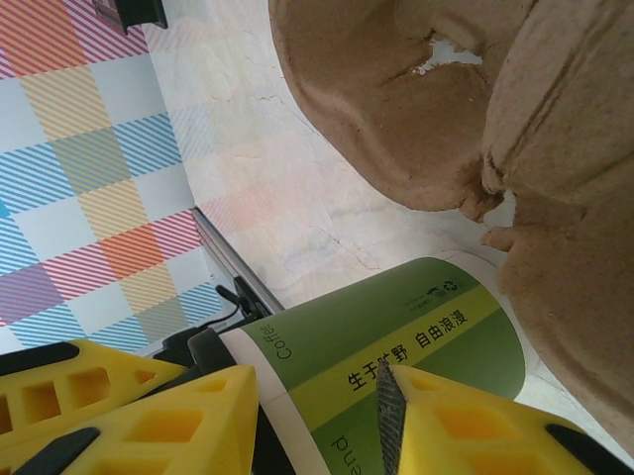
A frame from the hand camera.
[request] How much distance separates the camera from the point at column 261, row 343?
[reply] 10.9 cm
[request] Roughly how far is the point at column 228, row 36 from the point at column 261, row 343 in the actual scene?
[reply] 24.8 cm
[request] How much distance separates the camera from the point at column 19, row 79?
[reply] 50.1 cm
